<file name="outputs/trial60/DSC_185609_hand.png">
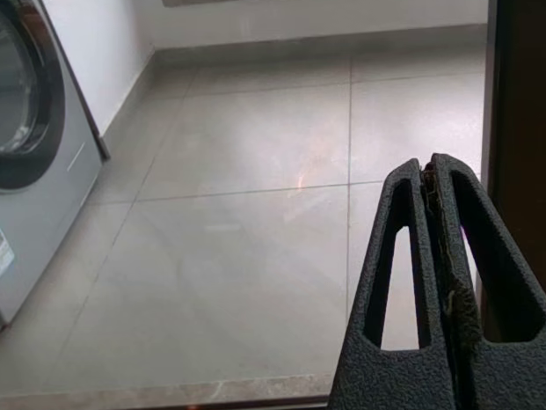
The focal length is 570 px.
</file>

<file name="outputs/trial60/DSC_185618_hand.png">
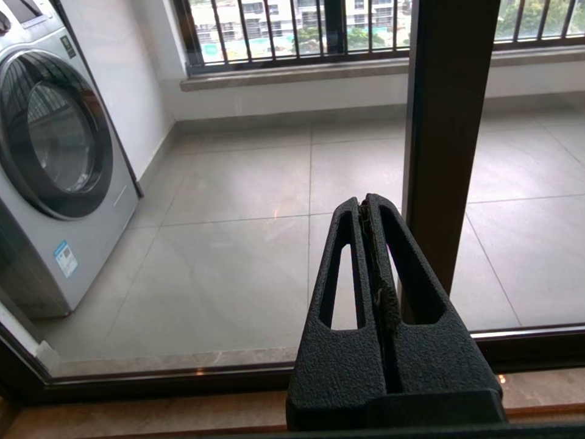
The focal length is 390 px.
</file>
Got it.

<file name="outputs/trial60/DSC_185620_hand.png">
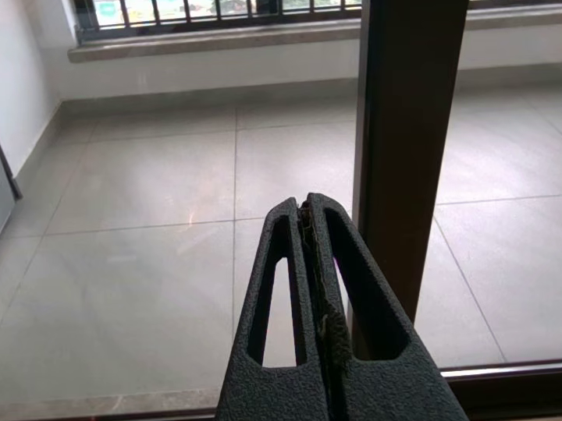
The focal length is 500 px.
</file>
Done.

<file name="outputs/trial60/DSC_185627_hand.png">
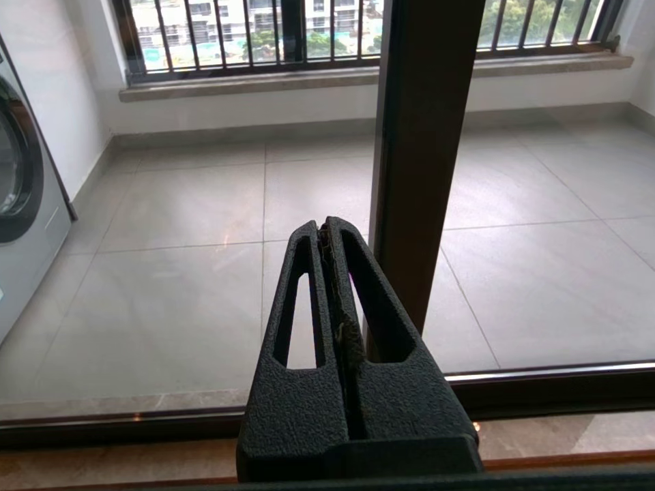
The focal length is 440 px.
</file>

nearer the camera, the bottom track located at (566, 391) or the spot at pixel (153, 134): The bottom track located at (566, 391)
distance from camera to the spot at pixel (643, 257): 154 cm
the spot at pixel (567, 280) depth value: 145 cm
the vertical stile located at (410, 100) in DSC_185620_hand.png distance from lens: 56 cm
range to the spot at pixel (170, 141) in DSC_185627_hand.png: 206 cm
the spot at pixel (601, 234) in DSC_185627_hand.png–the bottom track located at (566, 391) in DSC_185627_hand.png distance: 80 cm
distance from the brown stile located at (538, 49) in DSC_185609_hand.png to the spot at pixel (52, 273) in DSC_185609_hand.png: 131 cm
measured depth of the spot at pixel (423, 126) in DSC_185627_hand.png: 55 cm
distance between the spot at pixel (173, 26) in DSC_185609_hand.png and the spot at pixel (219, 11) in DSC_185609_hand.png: 18 cm
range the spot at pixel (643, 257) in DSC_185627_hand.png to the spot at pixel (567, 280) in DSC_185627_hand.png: 31 cm
